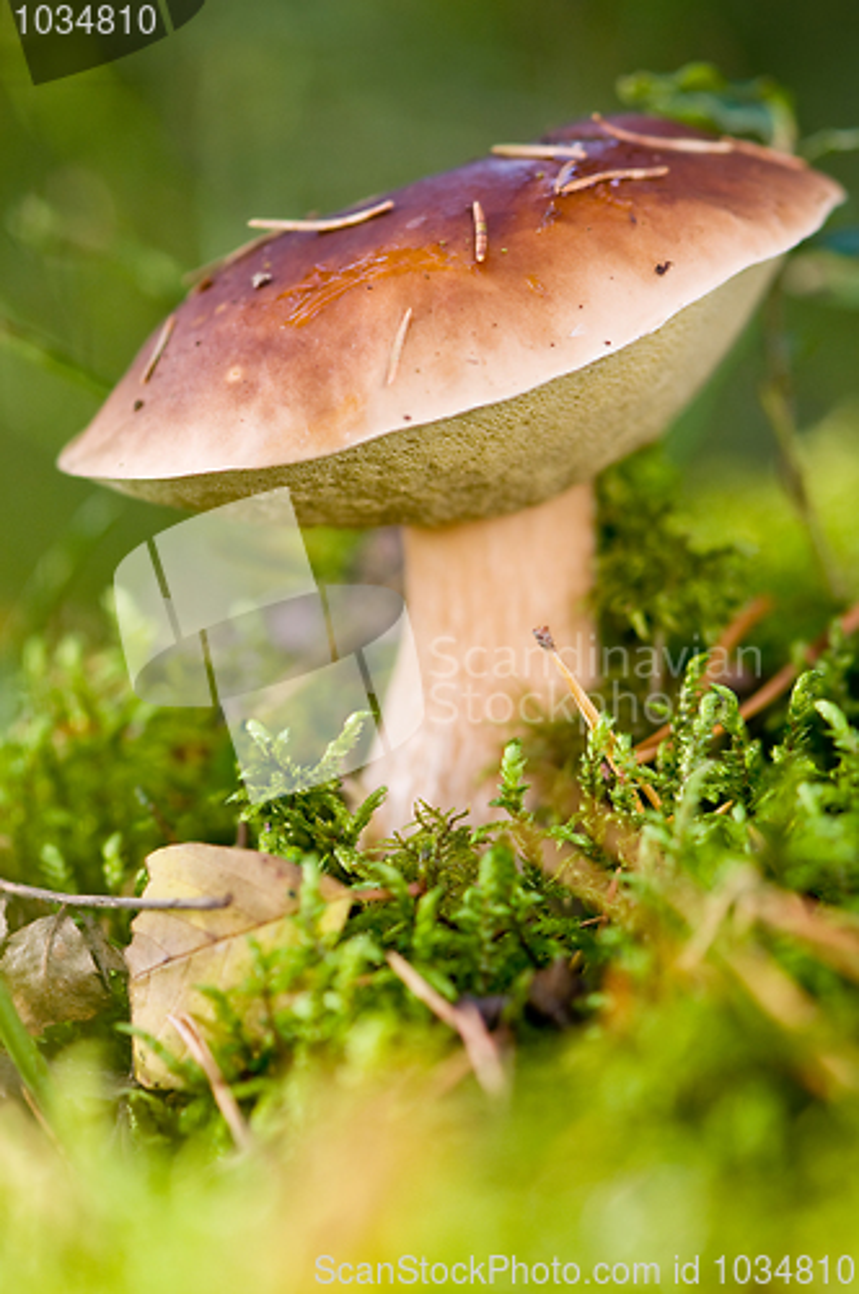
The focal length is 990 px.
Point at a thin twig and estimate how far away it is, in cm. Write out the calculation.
Position in the image: (697, 143)
Edges: (593, 120), (803, 161)
Span in pixels = sqrt((803 - 593)^2 + (161 - 120)^2) = 214 px
True span ≈ 3.4 cm
Depth = focal length * true span / span in pixels = 990 * 3.4 / 214 = 15.7 cm
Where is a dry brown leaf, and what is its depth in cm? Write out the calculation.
Position in the image: (208, 938)
Edges: (135, 1075), (272, 855)
Span in pixels = sqrt((272 - 135)^2 + (1075 - 855)^2) = 259 px
True span ≈ 3.2 cm
Depth = focal length * true span / span in pixels = 990 * 3.2 / 259 = 12.2 cm
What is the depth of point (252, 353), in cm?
13.7
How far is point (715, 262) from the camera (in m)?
0.132
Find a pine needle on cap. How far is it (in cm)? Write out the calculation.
Position in the image: (609, 177)
Edges: (557, 190), (666, 166)
Span in pixels = sqrt((666 - 557)^2 + (190 - 166)^2) = 112 px
True span ≈ 1.6 cm
Depth = focal length * true span / span in pixels = 990 * 1.6 / 112 = 14.1 cm
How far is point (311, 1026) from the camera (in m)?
0.110
